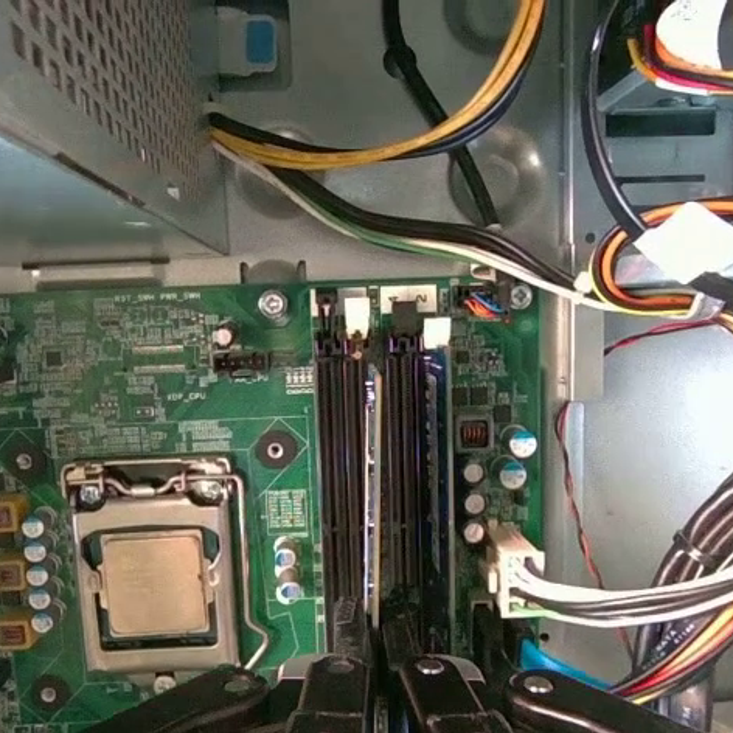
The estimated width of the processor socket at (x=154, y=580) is 3.1 cm.
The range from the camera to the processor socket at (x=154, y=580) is 18.3 cm.
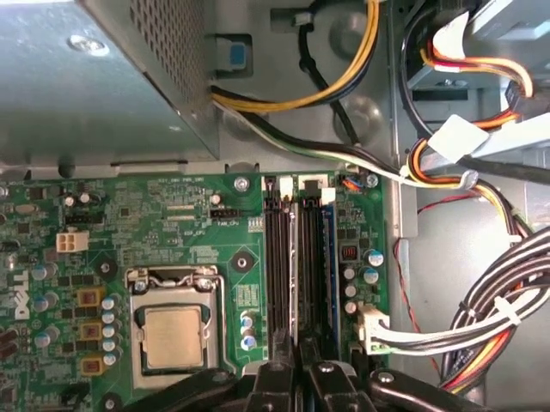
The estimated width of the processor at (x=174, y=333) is 3.2 cm.
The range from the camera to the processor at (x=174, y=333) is 18.2 cm.
